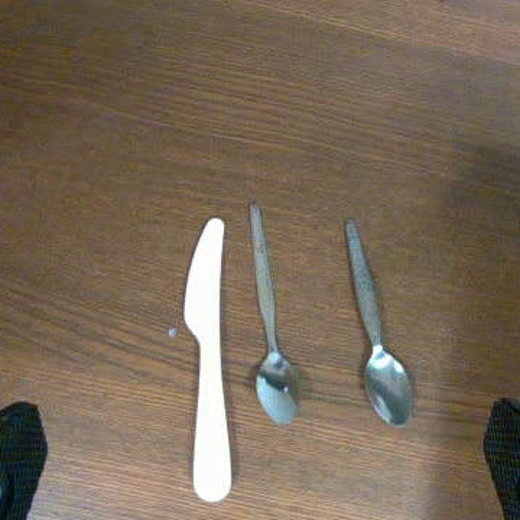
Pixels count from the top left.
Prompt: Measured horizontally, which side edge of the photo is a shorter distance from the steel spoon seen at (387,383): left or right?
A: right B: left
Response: A

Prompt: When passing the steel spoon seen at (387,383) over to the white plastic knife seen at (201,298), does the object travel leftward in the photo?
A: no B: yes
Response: B

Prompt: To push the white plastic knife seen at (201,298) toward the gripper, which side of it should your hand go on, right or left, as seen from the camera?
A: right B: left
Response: B

